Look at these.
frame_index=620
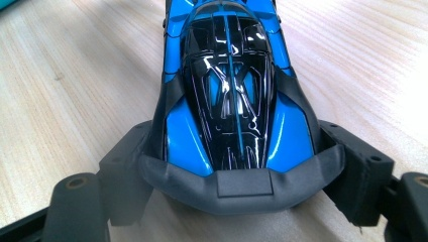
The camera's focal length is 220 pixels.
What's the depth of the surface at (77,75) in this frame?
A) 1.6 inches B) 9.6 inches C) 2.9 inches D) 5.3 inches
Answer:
D)
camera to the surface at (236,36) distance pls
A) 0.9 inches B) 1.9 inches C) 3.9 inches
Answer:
C)
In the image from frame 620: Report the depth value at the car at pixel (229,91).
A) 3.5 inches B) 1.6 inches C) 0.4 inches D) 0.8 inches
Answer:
A)
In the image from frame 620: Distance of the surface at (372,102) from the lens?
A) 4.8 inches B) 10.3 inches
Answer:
A)
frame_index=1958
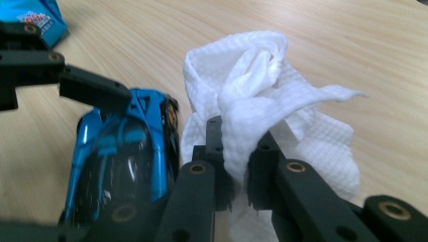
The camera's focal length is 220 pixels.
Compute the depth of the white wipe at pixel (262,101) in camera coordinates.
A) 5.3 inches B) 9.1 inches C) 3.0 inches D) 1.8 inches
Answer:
C)
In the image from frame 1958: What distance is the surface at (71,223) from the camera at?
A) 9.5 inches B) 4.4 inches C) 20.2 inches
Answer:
B)
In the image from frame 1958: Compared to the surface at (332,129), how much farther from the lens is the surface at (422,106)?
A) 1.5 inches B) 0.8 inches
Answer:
A)
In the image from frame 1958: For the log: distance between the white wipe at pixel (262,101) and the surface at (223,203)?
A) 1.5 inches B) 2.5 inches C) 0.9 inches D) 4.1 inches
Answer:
A)
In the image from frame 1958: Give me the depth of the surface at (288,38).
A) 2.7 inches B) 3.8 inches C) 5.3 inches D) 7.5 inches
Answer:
D)
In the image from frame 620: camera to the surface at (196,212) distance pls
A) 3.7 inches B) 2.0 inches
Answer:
A)
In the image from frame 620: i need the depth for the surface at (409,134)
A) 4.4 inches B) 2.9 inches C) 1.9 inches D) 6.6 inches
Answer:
A)
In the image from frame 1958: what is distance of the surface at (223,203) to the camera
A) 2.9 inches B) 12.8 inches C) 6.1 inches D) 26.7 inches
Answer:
A)
